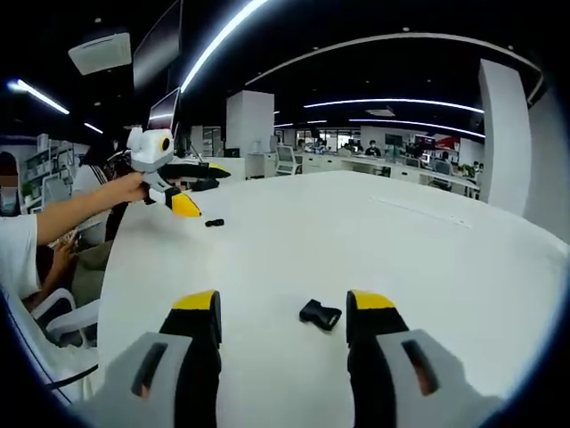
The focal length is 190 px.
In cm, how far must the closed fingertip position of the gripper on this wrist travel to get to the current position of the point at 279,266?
8.8

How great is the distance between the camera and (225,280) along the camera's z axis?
0.590ft

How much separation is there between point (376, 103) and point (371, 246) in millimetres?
5358

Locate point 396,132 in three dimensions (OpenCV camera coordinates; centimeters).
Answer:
(321.5, -234.2, 434.5)

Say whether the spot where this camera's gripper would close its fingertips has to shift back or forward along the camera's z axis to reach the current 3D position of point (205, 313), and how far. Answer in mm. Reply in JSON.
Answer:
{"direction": "back", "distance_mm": 48}

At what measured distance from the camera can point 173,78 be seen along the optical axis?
2922 millimetres

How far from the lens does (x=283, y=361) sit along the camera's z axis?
96 millimetres

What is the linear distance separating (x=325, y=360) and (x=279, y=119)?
20.331 feet

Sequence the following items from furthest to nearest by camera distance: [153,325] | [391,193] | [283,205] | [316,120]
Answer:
[316,120] → [391,193] → [283,205] → [153,325]

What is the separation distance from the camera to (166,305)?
0.427 feet

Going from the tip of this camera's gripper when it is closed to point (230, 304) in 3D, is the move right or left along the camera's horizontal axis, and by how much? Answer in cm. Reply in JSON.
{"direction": "left", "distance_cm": 5.9}

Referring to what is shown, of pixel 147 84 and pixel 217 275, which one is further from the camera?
pixel 147 84

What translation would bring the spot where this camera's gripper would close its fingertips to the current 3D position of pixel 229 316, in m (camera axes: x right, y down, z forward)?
(-0.056, 0.028, 0.005)

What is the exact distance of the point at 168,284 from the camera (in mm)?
157

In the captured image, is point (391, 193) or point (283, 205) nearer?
point (283, 205)

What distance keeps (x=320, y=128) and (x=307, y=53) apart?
2.731m

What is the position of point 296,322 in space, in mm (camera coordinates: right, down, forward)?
(9, 86, 133)

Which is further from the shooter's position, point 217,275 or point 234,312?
point 217,275

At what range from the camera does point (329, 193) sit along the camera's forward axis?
57.8 centimetres

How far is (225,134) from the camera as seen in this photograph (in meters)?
4.926

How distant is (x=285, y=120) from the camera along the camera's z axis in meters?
5.418

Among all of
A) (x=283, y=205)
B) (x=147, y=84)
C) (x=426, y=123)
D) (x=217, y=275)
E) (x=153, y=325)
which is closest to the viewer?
(x=153, y=325)

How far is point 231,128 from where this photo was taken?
465.9 cm

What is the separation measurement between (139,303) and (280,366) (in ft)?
0.448

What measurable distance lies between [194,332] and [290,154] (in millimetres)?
3548

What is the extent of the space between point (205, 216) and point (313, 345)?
0.332m

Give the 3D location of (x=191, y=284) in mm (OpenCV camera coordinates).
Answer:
(-93, 71, 164)
